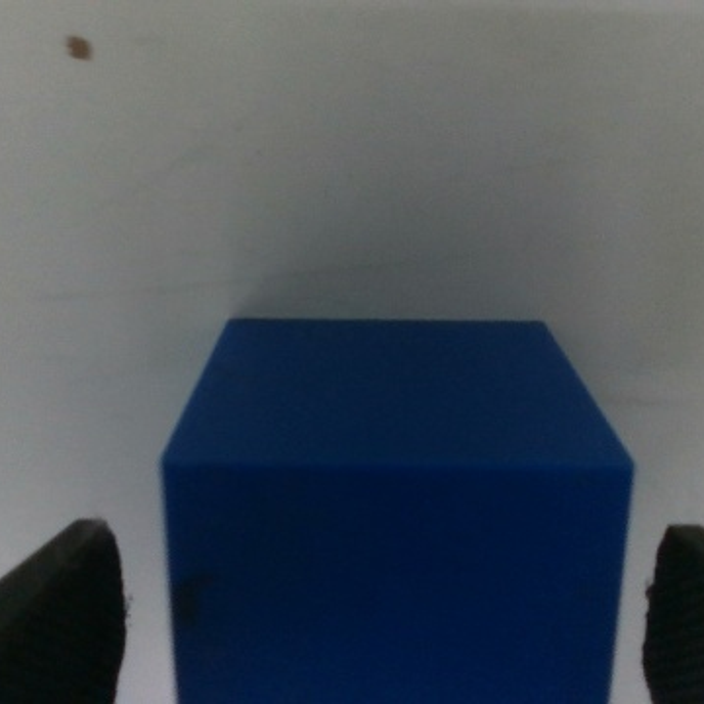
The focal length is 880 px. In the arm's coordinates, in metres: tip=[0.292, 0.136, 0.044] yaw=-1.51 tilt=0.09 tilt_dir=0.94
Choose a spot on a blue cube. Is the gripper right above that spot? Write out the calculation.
Blue cube: pixel (397, 513)
Spot straight below the gripper: (386, 586)
Error right in the picture ≈ 0.001 m
Error up in the picture ≈ 0.016 m
Picture right, in the arm's axes = (cos(yaw), sin(yaw)) = (cos(-1.51), sin(-1.51)) = (0.061, -0.998)
Picture up, in the arm's axes = (-sin(yaw), cos(yaw)) = (0.998, 0.061)
Move = error right × picture right + error up × picture up = 0.001 × (0.061, -0.998) + 0.016 × (0.998, 0.061) = (0.016, 0.000) m
Goal = tip + move = (0.292, 0.136) + (0.016, 0.000) = (0.308, 0.136) m
Distance to move = √(0.016² + 0.000²) = 0.016 m
Lined up (within 0.02 m)? 0.016 < 0.02, so yes
